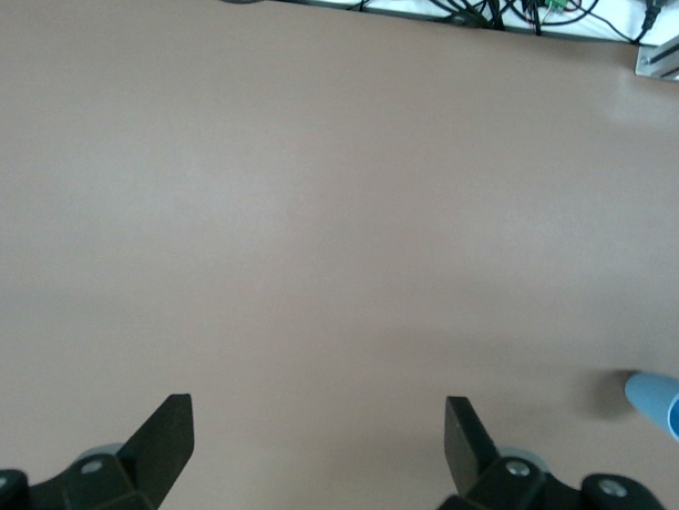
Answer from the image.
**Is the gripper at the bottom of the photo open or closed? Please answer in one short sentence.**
The gripper is open.

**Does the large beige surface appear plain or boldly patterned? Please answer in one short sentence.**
The beige surface appears plain, with no bold pattern.

**Tell me the distance between the camera and the spot at pixel (316, 11).**
63.1 centimetres.

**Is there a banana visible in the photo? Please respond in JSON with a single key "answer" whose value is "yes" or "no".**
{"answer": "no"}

**I'm trying to figure out if the cup at (664, 406) or the spot at pixel (85, 439) is closer to the camera. Which?**
The cup at (664, 406).

